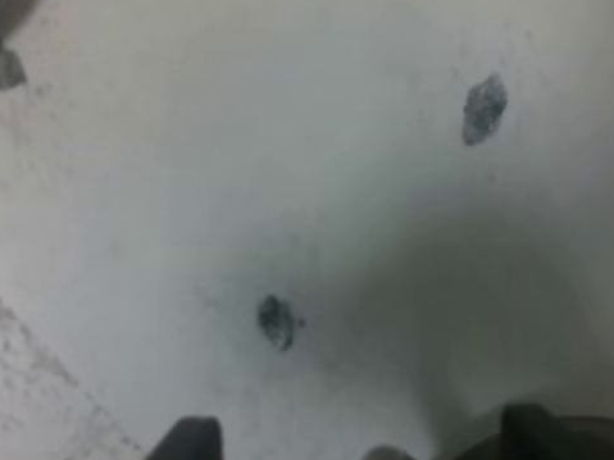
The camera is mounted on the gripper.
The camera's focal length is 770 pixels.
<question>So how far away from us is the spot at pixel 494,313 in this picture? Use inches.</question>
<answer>Roughly 7.3 in.</answer>
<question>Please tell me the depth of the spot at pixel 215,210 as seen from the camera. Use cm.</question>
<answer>Roughly 17.8 cm.</answer>
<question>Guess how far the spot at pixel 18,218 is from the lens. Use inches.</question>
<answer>Roughly 6.9 in.</answer>
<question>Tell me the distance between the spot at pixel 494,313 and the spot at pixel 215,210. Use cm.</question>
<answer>Roughly 7.1 cm.</answer>
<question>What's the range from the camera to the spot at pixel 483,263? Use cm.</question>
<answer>Roughly 18.5 cm.</answer>
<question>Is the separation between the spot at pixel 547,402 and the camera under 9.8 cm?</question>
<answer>No.</answer>
